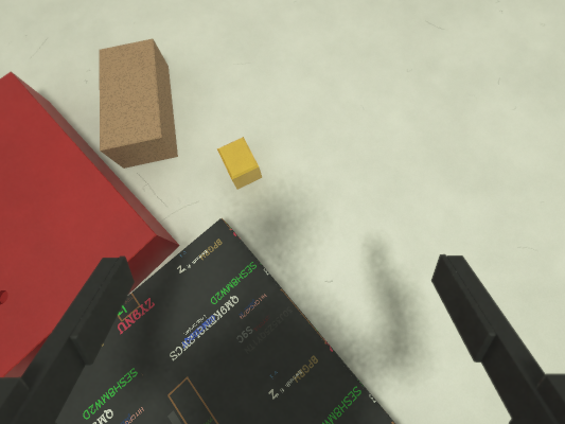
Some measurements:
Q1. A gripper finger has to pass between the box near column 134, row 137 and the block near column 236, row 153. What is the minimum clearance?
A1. approximately 1.4 inches

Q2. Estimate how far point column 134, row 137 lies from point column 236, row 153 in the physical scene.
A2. approximately 2.8 inches

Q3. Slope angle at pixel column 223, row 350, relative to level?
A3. approximately 0°

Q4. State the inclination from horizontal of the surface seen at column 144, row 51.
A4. approximately 0°

